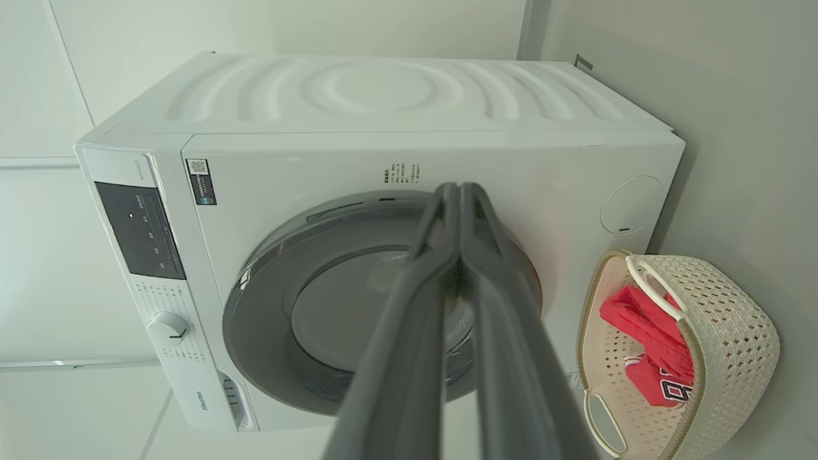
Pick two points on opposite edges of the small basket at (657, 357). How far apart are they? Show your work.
Actual span: about 26.5 cm
Opposite edges: (578, 351), (773, 368)
Span in the image = sqrt((773 - 578)^2 + (368 - 351)^2) = 196 px
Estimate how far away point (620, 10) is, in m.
0.77
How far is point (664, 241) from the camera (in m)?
0.66
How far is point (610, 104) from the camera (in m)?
0.68
